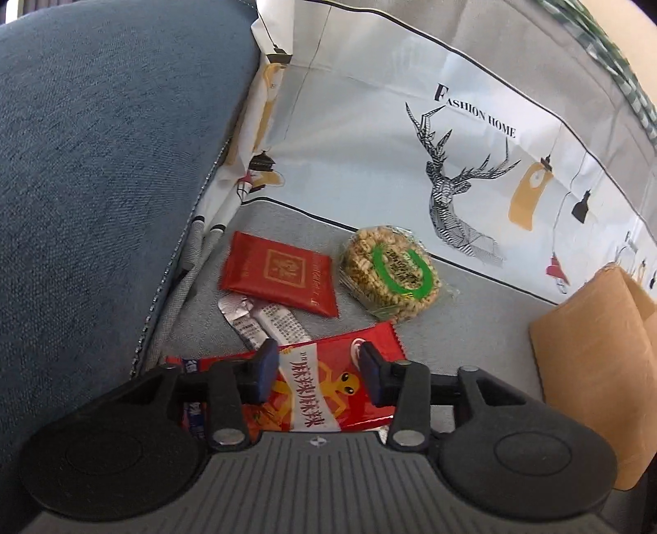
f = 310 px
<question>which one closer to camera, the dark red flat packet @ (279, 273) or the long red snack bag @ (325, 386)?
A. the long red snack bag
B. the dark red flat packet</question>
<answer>A</answer>
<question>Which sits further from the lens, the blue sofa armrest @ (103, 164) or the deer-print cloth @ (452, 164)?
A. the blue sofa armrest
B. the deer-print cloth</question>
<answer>B</answer>
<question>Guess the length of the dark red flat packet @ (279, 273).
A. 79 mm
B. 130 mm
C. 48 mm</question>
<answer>A</answer>
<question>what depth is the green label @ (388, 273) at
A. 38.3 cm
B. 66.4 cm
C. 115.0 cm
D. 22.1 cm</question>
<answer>D</answer>
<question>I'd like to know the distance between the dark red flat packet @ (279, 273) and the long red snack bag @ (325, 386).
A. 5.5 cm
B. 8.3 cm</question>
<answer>B</answer>
